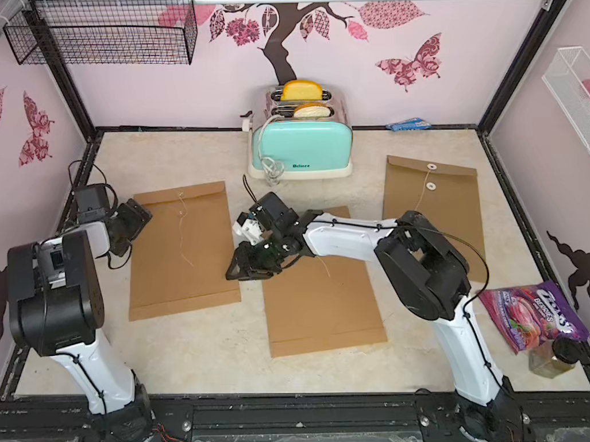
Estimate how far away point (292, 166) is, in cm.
107.6
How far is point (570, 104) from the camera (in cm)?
89.8
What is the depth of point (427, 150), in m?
1.203
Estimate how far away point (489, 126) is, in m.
1.252
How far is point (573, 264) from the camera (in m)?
0.940
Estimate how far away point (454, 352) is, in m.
0.608
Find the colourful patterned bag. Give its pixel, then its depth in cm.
(531, 316), 84.8 cm
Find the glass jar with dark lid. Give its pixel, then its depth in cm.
(552, 359), 75.0 cm
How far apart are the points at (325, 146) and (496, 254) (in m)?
0.473
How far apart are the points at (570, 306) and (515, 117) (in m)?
0.511
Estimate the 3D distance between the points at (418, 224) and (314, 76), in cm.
66.1
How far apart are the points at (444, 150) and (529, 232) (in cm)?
29.9
